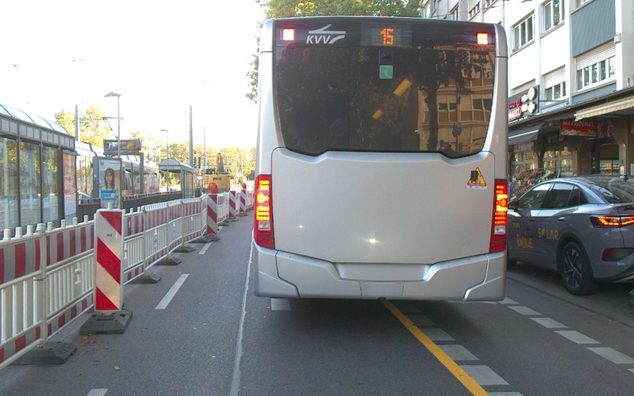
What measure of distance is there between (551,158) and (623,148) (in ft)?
19.3

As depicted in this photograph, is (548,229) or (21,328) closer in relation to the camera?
(21,328)

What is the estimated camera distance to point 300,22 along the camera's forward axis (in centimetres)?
603

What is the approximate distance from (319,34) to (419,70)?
1014mm

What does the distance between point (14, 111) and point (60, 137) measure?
2.24m

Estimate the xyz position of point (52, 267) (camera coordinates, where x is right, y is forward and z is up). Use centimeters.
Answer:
(-233, 563, -58)

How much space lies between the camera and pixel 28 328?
202 inches

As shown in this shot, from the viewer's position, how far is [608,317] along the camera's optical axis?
7564 millimetres

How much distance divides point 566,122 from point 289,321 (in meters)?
16.8

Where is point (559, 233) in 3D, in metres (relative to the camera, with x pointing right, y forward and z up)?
(3.57, 9.34, -0.50)

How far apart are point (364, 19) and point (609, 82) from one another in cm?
1660

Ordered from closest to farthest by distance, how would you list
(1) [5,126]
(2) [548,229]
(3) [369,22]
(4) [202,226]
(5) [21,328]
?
1. (5) [21,328]
2. (3) [369,22]
3. (2) [548,229]
4. (1) [5,126]
5. (4) [202,226]

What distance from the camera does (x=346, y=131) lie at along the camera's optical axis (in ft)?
19.9

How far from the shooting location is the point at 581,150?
22521 millimetres

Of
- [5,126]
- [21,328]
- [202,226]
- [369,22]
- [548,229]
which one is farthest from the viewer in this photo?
[202,226]

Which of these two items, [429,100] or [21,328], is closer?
[21,328]

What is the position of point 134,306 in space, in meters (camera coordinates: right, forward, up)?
(-2.22, 7.77, -1.26)

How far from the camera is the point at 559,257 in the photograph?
9.43 m

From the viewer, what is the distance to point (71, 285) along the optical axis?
6439 mm

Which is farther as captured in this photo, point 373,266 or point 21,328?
point 373,266

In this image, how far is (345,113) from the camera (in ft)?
19.8

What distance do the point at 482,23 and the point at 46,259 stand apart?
4541 millimetres

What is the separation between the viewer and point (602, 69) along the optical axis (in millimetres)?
20873
